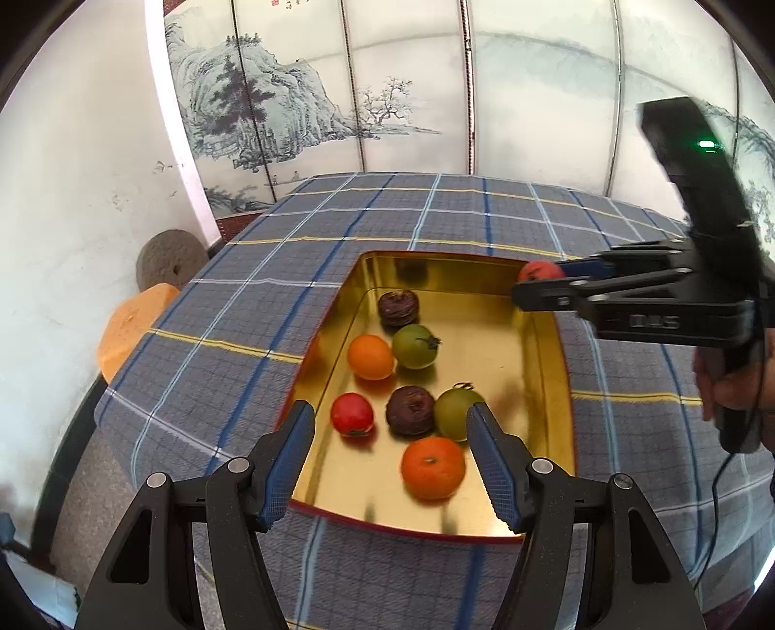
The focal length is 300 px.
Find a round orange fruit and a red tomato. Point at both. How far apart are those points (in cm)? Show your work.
Round orange fruit: at (431, 462), depth ≈ 15.6 cm
Red tomato: at (351, 410), depth ≈ 19.1 cm
Gap across the image ≈ 5.4 cm
Depth gap = 19.1 - 15.6 = 3.5 cm
Distance = √(gap across the image² + depth gap²) = √(5.4² + 3.5²) = 6.4 cm
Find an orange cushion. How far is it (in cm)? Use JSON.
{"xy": [135, 316], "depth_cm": 63.8}
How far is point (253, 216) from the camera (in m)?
1.419
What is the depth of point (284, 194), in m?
1.291
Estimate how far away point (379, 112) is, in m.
0.900
